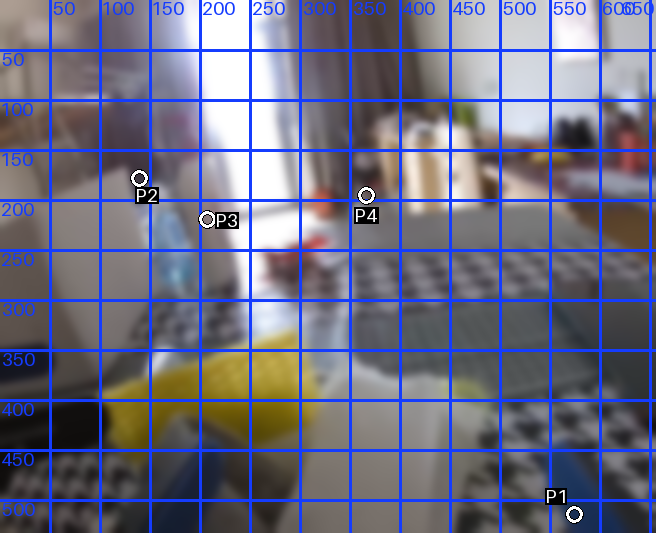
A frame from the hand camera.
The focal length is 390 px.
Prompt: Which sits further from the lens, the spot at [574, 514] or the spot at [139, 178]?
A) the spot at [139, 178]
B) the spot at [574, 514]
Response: A) the spot at [139, 178]

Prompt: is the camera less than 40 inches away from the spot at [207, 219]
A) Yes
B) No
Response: A) Yes

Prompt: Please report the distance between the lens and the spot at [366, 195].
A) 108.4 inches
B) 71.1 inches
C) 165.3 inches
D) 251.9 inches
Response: A) 108.4 inches

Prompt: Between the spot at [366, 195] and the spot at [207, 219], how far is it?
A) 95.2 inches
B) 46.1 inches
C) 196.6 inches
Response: A) 95.2 inches

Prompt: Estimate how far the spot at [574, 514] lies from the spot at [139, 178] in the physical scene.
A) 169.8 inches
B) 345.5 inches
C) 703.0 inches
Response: A) 169.8 inches

